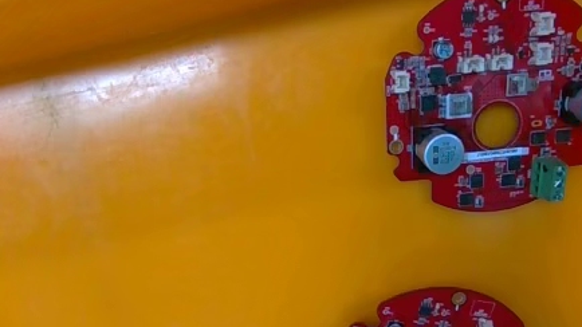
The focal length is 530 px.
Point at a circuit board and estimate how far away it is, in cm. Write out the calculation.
Position in the image: (526, 48)
Endpoints: (396, 164), (577, 38)
Apparent size = √((577 - 396)² + (164 - 38)²) = 221 px
Physical size ≈ 8.5 cm
Distance = focal length × physical size / apparent size = 530 × 8.5 / 221 = 20.4 cm
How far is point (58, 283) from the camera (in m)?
0.223
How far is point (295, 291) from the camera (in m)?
0.231
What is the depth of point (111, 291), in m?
0.225
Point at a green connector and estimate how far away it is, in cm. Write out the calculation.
Position in the image: (549, 180)
Endpoints: (547, 199), (550, 157)
Apparent size = √((550 - 547)² + (199 - 157)²) = 42 px
Physical size ≈ 1.8 cm
Distance = focal length × physical size / apparent size = 530 × 1.8 / 42 = 22.7 cm
